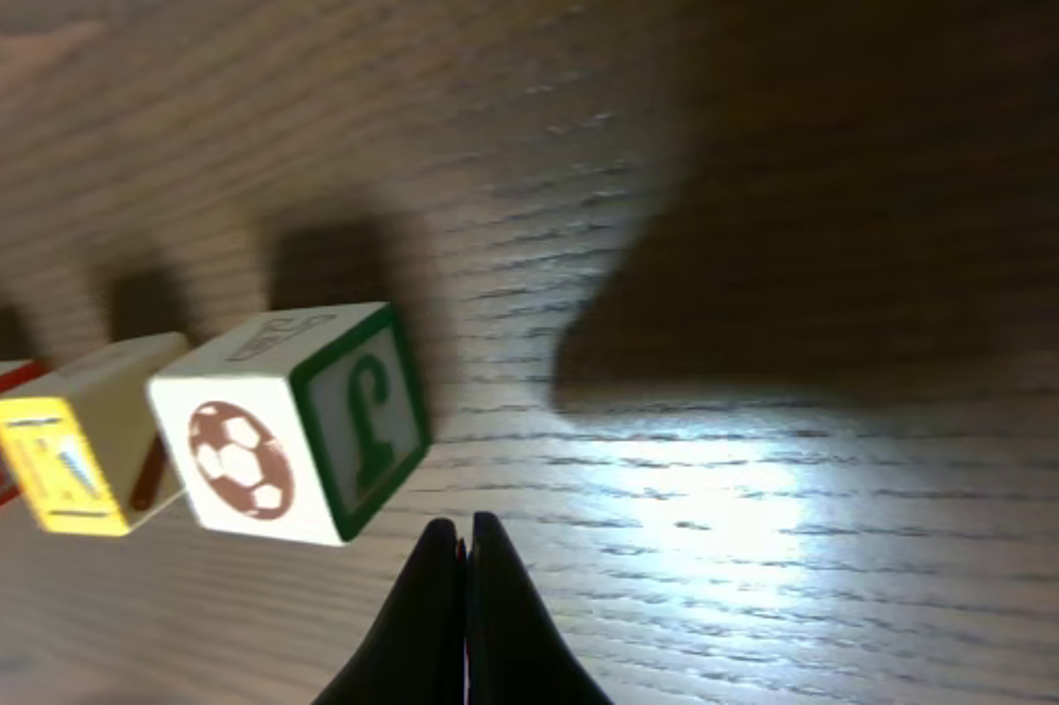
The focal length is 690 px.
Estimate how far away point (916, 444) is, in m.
0.088
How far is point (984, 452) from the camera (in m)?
0.085
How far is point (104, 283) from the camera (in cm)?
15.3
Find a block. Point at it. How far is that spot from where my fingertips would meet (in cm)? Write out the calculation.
Where the fingertips would meet: pixel (450, 573), depth ≈ 9.5 cm
Block: pixel (285, 406), depth ≈ 9.6 cm
Ahead = object depth - fingertip depth = 9.6 - 9.5 = 0.1 cm
Right of the fingertips ≈ -2.3 cm
Down from the fingertips ≈ -2.3 cm
Distance = sqrt(ahead^2 + right^2 + down^2) = sqrt(0.1^2 + (-2.3)^2 + (-2.3)^2) = 3.3 cm
